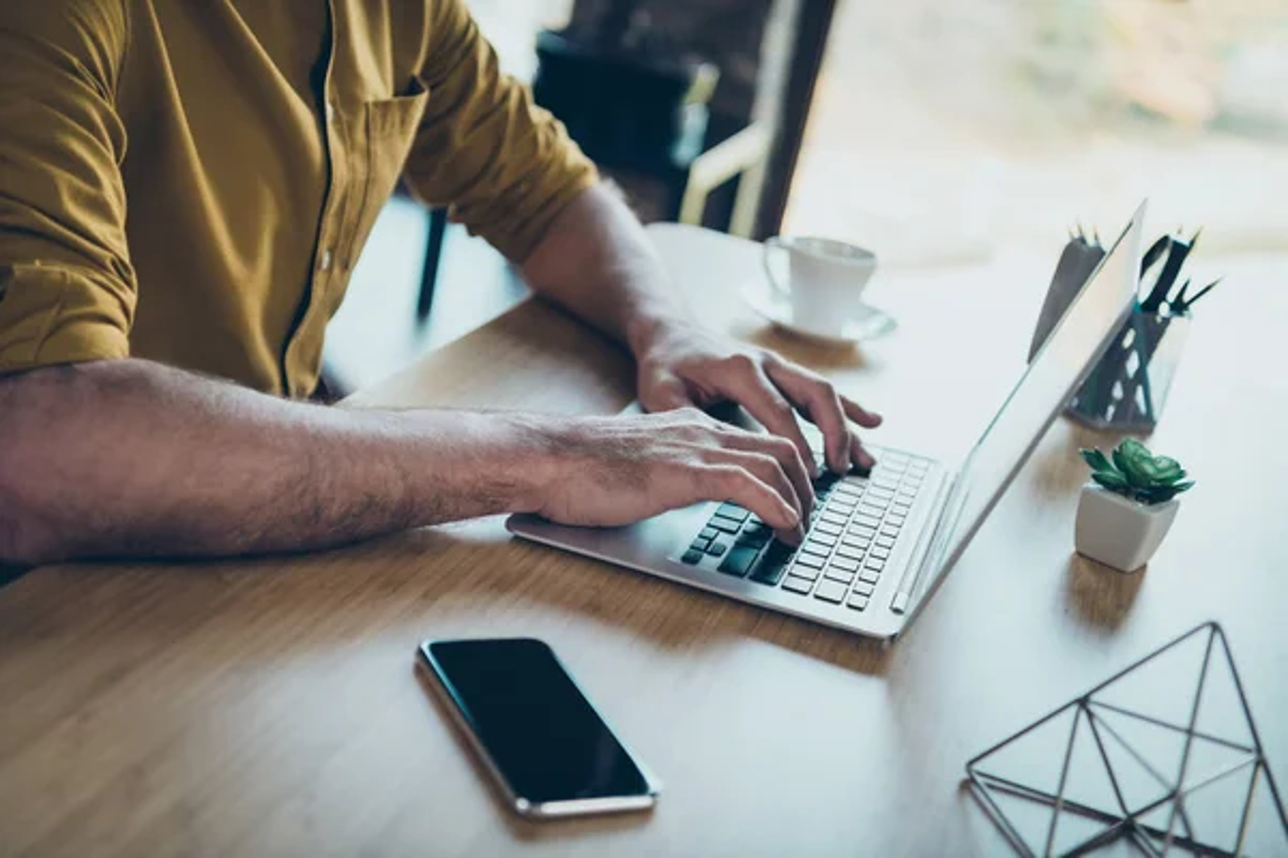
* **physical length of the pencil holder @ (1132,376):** 0.1 m.
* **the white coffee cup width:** 0.1 m.
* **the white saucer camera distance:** 1.6 m.
